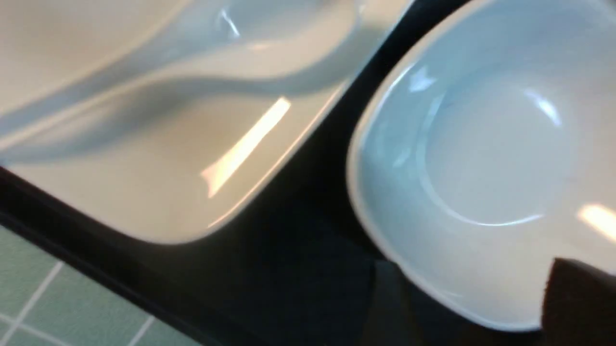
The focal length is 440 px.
(1) What distance separates the point at (599, 72) from the camera? Roughly is fine.
Solution: 187 millimetres
(2) From the camera, how far is the point at (11, 61)? Roughly is fine.
Solution: 174 millimetres
(3) Say whether the point at (174, 83) sits closer to the lens than the point at (421, 221) does. (Y/N)
Solution: Y
(4) distance from camera to the point at (417, 129)? Roughly is fine.
Solution: 196 millimetres
(5) Please tell me the depth of the point at (200, 81) as seen from the camera. Roughly is fine.
Solution: 176 millimetres
